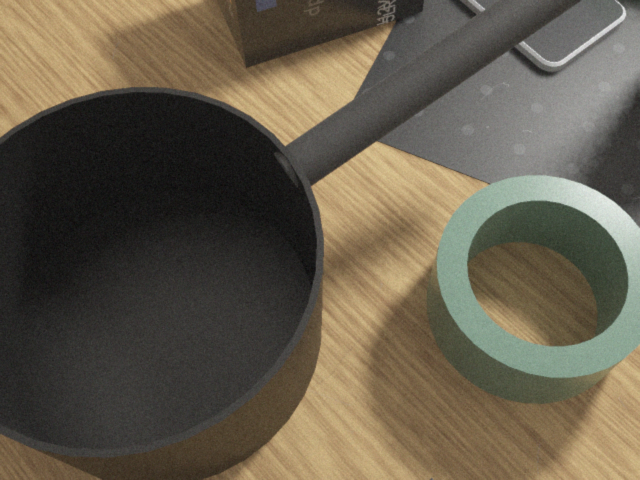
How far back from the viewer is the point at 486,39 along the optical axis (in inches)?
13.64

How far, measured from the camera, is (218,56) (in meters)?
0.487

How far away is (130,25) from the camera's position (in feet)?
1.638

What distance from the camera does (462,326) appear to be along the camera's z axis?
0.355 meters

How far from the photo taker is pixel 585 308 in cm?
40.8

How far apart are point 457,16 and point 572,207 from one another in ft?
0.577

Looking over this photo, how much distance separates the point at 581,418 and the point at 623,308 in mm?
64

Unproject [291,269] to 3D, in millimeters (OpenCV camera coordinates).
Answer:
(-15, 16, 417)

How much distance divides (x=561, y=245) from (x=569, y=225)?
0.87 inches

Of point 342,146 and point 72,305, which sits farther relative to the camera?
point 72,305

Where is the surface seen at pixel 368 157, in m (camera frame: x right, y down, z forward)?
(0.029, -0.049, 0.452)

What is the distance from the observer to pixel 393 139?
1.495ft

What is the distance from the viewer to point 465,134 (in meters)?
0.456

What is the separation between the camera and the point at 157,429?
381 millimetres

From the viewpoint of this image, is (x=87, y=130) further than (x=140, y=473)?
Yes

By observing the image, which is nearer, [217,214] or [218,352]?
[218,352]

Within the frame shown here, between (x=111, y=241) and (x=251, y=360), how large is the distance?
10.6 cm

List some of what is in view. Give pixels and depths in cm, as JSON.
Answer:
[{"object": "pot", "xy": [184, 261], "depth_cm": 42.0}]
